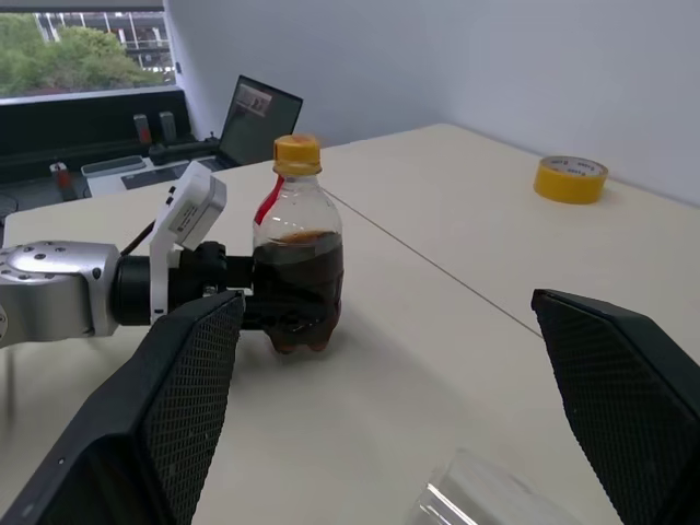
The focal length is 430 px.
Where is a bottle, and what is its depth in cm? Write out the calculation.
Pixel: (298, 226)
Endpoints: (254, 243), (341, 243)
Size in pixels = 341 - 254 = 87 px
Physical size ≈ 6.0 cm
Distance = focal length · physical size / size in pixels = 430 · 6.0 / 87 = 29.7 cm
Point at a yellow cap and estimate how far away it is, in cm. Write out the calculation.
Pixel: (298, 152)
Endpoints: (273, 155), (319, 155)
Size in pixels = 319 - 273 = 46 px
Physical size ≈ 2.9 cm
Distance = focal length · physical size / size in pixels = 430 · 2.9 / 46 = 27.1 cm
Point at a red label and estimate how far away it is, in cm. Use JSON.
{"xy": [270, 199], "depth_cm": 28.7}
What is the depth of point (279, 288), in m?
0.292
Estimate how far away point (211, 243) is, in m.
0.296
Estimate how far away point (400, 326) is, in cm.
38.2
